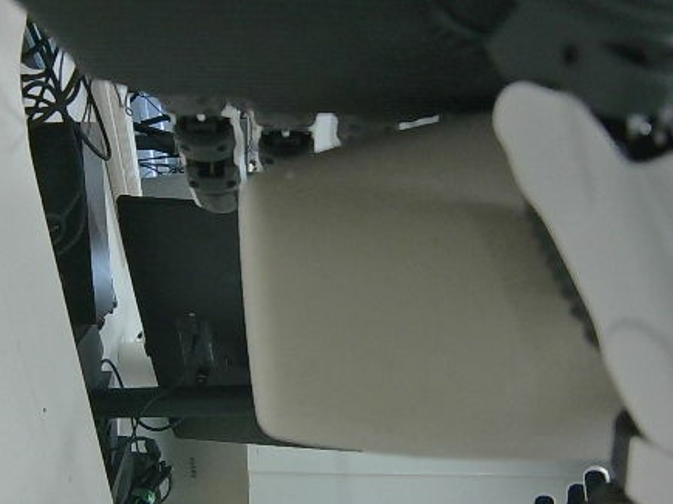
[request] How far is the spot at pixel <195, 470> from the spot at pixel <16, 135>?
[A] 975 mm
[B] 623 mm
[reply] A
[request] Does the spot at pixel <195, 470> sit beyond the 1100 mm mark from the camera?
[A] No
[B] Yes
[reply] B
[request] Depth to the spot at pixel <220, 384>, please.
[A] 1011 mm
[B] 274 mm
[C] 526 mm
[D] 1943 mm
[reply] A
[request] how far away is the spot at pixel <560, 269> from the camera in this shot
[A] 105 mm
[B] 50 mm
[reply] A
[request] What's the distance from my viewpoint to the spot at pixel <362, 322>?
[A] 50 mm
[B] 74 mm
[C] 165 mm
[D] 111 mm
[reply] D
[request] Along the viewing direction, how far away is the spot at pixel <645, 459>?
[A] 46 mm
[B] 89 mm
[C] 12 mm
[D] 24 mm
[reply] B
